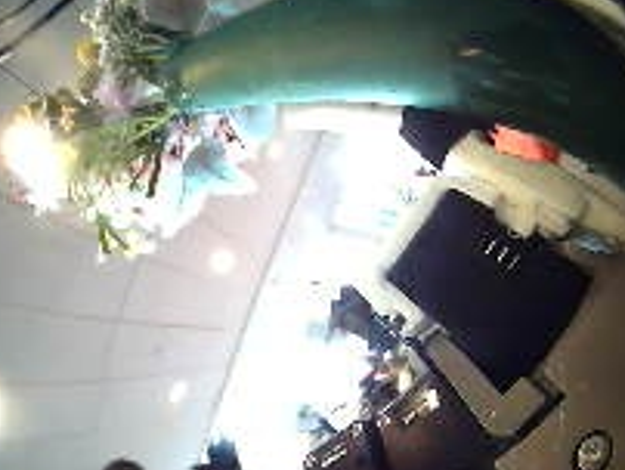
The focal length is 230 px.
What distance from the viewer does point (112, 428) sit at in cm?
109.9

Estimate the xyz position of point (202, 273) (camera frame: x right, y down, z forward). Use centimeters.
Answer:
(-108.2, 36.1, 213.3)

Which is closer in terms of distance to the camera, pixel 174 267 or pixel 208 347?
pixel 174 267

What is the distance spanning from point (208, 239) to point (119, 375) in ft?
4.84

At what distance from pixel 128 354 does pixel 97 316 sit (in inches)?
18.12

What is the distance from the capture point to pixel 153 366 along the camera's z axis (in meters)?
1.59

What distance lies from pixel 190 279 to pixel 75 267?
1.07 metres

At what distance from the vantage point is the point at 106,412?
1082 millimetres

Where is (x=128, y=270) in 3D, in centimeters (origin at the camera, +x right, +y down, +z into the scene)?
(-132.6, 21.6, 137.5)

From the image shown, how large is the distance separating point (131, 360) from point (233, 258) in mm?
1502

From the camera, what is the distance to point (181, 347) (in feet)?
6.29

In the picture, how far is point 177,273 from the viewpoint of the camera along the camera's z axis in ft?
6.01

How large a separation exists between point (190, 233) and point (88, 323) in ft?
3.66

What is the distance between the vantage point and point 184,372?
1960 mm

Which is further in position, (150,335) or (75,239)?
(150,335)

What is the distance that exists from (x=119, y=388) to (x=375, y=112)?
394.6 cm

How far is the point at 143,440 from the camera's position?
1379 mm

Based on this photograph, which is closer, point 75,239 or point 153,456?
point 75,239

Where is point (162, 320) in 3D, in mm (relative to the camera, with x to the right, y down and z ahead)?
(-1307, 711, 1698)

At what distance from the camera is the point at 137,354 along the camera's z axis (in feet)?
4.74

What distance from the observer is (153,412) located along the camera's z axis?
1541mm
